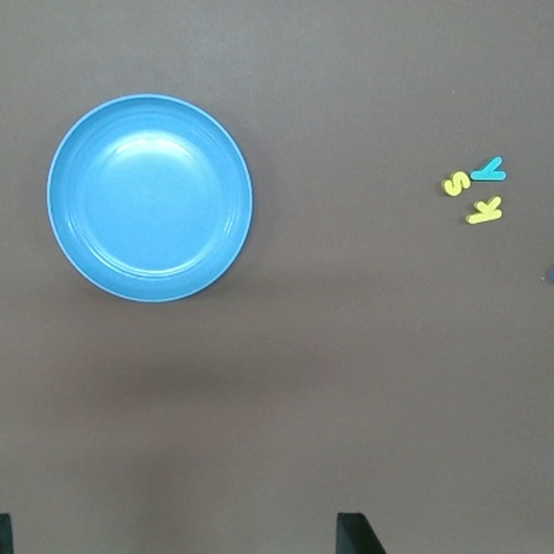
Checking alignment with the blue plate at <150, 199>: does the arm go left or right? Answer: left
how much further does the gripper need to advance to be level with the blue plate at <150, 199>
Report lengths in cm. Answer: 39.5
